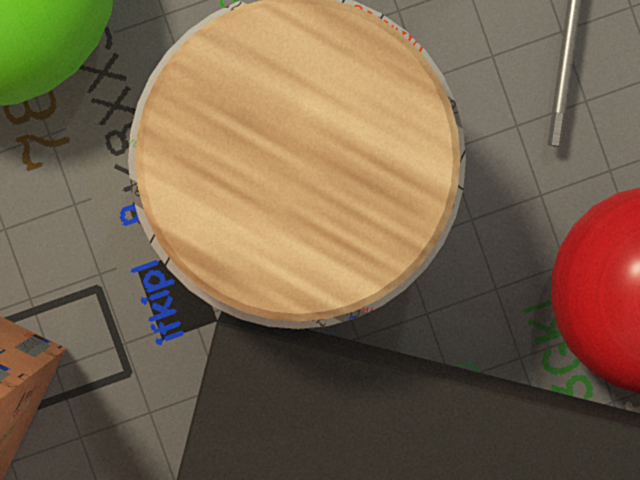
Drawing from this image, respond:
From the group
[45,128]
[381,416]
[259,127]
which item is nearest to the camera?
[259,127]

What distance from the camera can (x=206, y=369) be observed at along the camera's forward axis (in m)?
0.44

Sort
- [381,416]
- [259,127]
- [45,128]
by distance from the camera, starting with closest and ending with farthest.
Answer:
[259,127] < [381,416] < [45,128]

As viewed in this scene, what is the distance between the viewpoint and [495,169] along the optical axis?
1.605 ft

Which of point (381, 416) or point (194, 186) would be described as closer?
point (194, 186)

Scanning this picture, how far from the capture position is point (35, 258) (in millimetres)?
487

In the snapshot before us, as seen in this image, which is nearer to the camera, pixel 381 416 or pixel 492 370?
pixel 381 416

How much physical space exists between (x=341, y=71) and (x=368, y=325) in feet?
0.41

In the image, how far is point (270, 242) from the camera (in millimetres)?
384

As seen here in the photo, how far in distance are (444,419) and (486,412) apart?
0.01 metres

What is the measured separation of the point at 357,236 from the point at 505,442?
0.09 meters

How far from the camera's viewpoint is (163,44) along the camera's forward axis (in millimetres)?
486

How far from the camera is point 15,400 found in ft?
1.34

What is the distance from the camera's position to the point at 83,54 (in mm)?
446

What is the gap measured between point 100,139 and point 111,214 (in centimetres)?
2.3

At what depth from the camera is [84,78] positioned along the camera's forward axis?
1.592ft

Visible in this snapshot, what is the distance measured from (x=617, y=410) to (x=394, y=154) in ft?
0.46

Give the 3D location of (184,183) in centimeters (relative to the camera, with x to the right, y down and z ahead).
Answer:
(-3.2, -1.3, 38.3)

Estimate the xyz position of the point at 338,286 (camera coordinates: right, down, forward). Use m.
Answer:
(0.004, 0.011, 0.385)

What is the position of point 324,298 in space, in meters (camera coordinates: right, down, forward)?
(0.001, 0.014, 0.385)

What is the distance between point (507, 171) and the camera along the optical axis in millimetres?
489

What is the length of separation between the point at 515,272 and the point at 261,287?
5.08 inches

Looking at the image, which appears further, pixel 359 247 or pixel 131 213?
pixel 131 213
